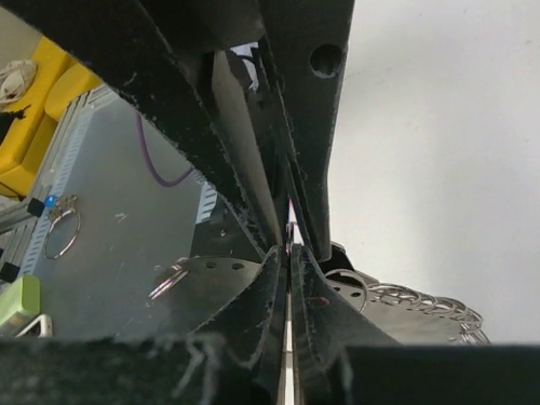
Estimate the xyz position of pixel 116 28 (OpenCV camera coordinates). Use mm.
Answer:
(-29, -32, 88)

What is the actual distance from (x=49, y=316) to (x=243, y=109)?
0.62 m

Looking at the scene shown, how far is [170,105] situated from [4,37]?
3.18 m

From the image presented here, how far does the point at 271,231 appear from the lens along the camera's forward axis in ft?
0.48

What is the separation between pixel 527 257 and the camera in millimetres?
341

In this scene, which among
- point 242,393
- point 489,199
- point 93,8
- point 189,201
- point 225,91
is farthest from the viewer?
point 189,201

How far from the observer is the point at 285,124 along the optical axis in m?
0.12

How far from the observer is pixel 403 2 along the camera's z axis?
579 millimetres

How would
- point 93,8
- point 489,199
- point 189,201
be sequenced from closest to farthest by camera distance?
1. point 93,8
2. point 489,199
3. point 189,201

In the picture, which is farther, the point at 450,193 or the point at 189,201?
the point at 189,201

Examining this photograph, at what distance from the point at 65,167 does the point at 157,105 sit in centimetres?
84.2

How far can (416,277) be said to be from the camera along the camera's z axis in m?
0.39

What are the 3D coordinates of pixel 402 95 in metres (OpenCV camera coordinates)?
(0.144, -0.116, 0.499)

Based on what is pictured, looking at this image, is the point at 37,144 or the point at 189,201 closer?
the point at 189,201

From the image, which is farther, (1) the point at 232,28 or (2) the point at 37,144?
(2) the point at 37,144

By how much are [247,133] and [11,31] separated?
10.519ft

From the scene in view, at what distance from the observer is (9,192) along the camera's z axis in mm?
2380

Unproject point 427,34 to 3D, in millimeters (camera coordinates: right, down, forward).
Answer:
(181, -194, 526)

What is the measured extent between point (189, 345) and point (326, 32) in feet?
0.26

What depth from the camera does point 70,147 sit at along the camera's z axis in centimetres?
90.7

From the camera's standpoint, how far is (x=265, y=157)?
147 millimetres

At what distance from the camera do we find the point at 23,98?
8.294 feet

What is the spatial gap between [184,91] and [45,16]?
31 millimetres
